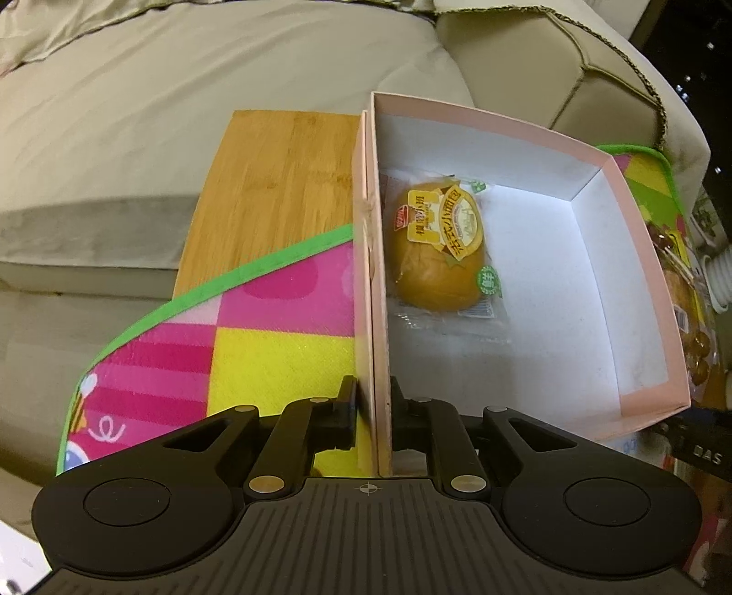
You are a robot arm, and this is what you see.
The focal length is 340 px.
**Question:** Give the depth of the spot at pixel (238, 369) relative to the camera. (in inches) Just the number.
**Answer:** 5.3

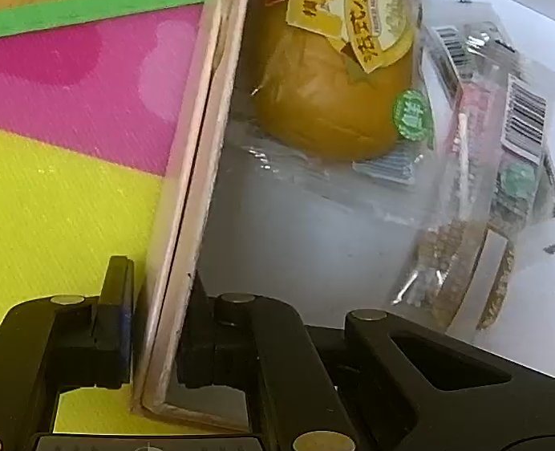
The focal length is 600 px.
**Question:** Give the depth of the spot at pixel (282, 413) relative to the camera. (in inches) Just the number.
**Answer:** 2.8

